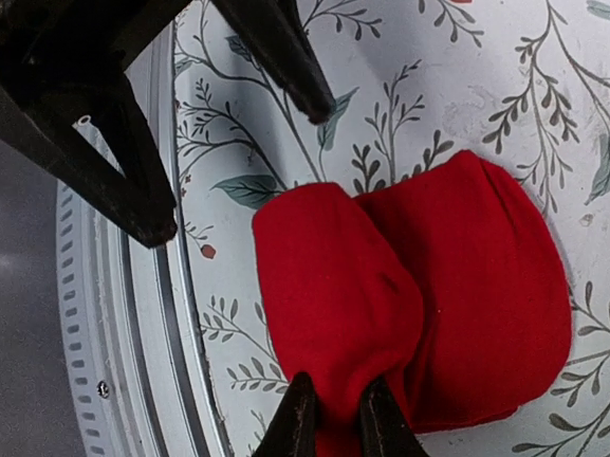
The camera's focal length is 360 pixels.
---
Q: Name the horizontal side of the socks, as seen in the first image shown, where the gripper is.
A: Left.
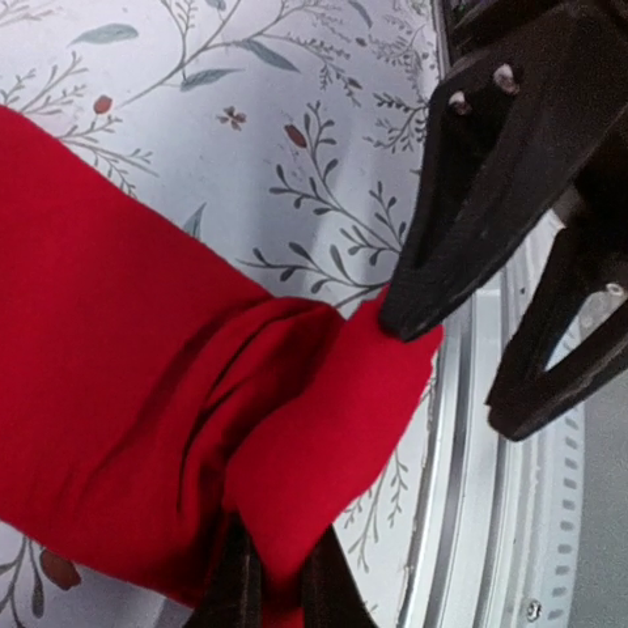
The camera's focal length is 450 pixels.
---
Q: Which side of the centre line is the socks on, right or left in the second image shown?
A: Left.
